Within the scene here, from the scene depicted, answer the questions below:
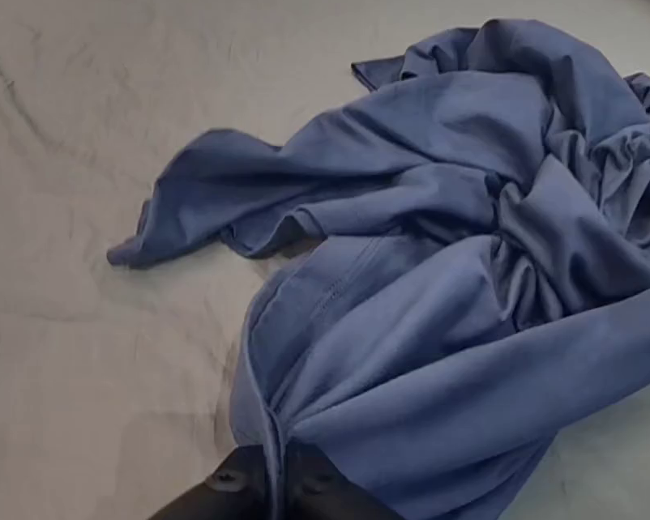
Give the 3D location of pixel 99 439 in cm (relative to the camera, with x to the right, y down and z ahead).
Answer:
(-9.2, 7.5, 16.6)

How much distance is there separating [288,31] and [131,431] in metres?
0.355

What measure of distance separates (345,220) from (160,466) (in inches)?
5.45

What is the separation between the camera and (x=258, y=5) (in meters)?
0.418

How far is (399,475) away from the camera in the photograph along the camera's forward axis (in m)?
0.128

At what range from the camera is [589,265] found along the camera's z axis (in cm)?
19.4

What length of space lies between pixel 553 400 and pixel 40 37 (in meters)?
0.483

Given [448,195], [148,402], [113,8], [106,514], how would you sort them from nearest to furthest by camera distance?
[106,514] < [148,402] < [448,195] < [113,8]

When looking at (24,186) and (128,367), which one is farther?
(24,186)

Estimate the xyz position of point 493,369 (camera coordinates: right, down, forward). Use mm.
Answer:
(54, 35, 139)

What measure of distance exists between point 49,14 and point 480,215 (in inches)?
18.27

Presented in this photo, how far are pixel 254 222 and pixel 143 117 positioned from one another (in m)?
0.131

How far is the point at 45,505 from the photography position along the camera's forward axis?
0.145 metres

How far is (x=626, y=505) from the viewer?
17.4 centimetres

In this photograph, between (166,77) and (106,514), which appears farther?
(166,77)

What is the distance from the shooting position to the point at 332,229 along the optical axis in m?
0.221

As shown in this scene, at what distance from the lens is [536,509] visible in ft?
0.561

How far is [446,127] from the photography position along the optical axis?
0.850 feet

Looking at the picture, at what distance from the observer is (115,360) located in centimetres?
18.7

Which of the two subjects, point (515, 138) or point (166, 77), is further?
point (166, 77)

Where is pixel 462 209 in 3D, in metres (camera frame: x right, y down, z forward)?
(0.068, -0.025, 0.220)

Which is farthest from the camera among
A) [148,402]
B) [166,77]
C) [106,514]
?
[166,77]

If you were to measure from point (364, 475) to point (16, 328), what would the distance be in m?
0.173
